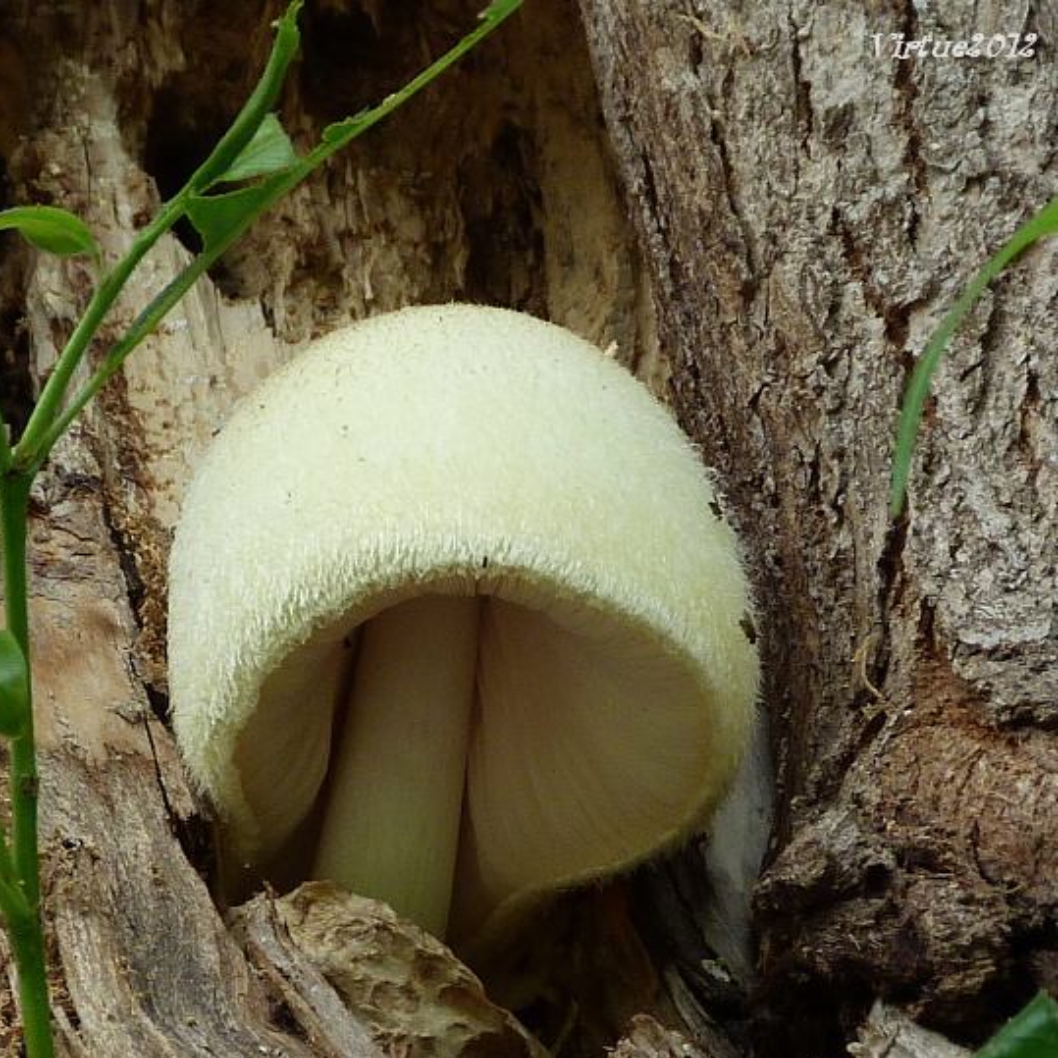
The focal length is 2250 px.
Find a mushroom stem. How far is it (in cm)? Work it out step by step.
Pixel: (405, 760)
Edge pixels: (385, 898), (428, 595)
Size in pixels = sqrt((428 - 385)^2 + (898 - 595)^2) = 306 px
Actual size: about 6.1 cm
Distance = focal length * actual size / size in pixels = 2250 * 6.1 / 306 = 44.9 cm
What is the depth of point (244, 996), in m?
0.39
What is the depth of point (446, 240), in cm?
55.0
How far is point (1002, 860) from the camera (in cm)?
37.4
